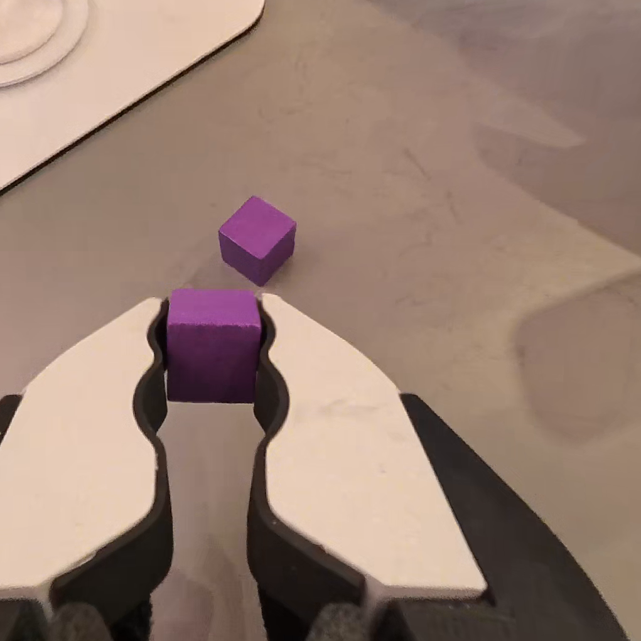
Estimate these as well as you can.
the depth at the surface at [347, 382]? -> That's 99 millimeters.
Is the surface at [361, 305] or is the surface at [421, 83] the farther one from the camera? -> The surface at [421, 83].
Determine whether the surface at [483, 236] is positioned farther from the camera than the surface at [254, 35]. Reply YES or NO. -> NO.
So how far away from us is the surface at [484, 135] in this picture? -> Somewhere near 233 millimeters.
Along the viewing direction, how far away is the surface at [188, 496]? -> Close to 158 millimeters.
